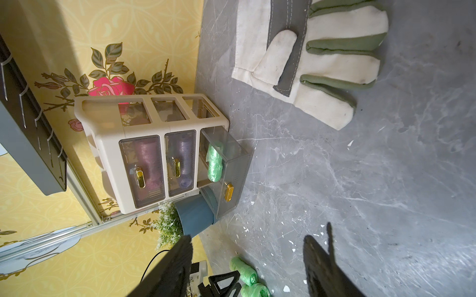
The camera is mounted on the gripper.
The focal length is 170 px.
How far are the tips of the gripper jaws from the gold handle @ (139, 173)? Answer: 32.7 centimeters
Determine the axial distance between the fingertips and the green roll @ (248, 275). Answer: 19.2 centimeters
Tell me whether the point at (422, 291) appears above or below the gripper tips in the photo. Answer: below
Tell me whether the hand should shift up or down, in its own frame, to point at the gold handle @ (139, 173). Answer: down
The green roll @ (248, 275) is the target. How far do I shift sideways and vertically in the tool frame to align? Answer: 1.2 centimeters to the right, then 38.6 centimeters down
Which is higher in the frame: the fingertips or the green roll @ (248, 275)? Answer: the fingertips
